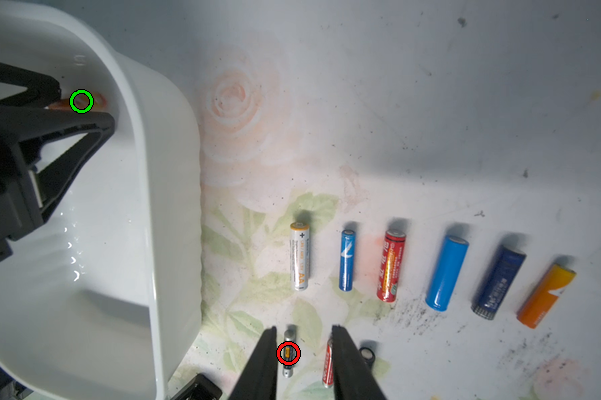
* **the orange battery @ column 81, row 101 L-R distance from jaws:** 16.4cm to the left
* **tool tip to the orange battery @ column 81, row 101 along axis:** 12.1cm
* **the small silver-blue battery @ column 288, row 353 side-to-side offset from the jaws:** 0.9cm to the left
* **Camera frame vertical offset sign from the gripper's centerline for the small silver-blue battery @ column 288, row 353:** down
